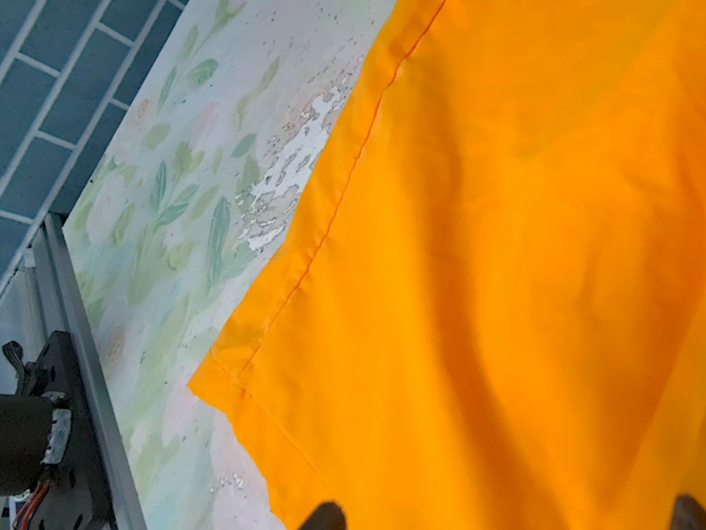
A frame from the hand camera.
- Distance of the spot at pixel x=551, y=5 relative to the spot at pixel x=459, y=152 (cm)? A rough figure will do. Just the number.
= 8
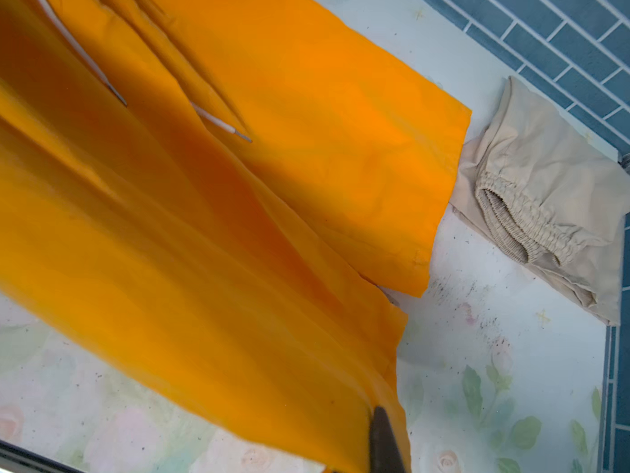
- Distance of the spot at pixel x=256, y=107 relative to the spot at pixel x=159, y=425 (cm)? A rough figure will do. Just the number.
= 31
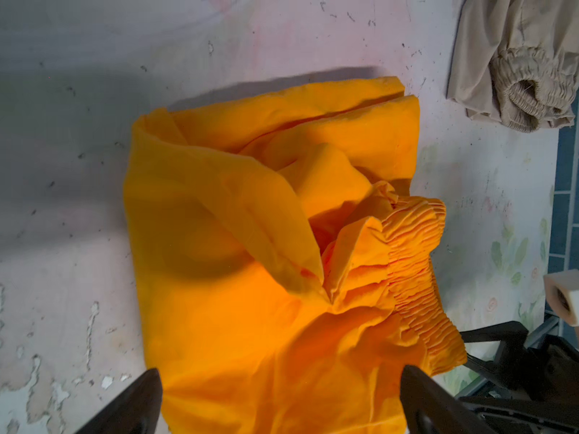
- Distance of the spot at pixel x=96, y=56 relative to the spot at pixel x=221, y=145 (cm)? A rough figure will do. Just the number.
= 8
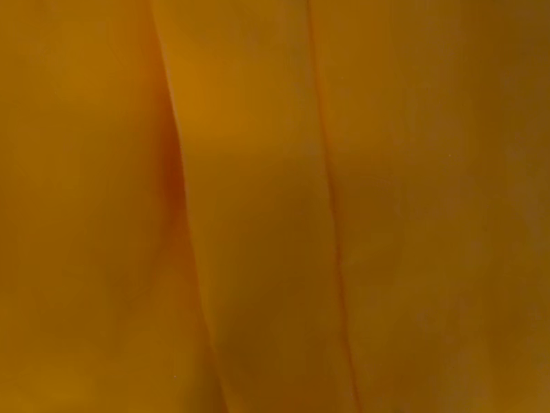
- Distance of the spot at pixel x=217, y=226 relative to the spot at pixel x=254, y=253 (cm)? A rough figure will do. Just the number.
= 1
